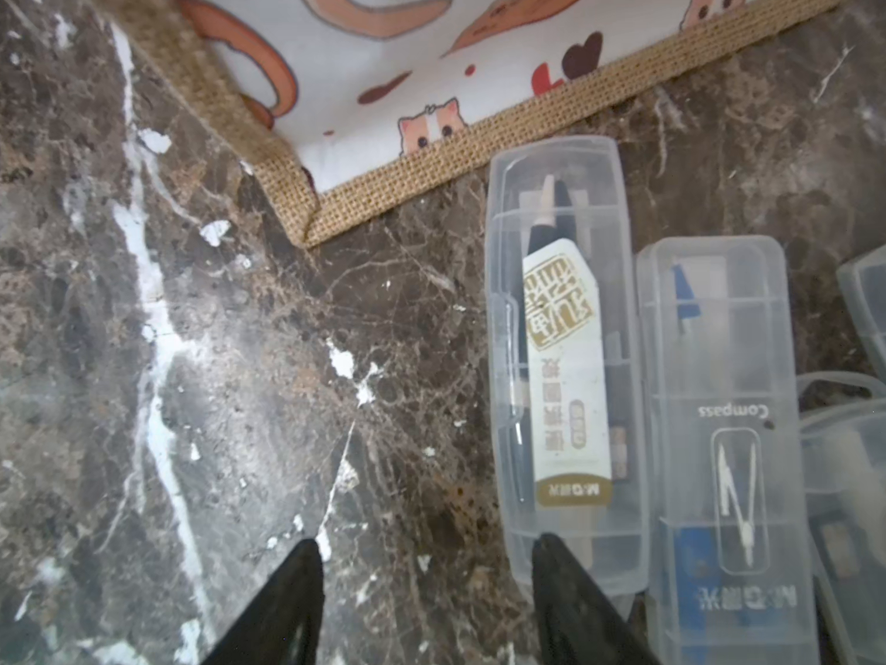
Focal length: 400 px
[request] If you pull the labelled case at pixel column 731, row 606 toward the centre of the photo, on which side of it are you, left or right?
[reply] left
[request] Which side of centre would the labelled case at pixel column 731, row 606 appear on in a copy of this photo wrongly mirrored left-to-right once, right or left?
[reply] left
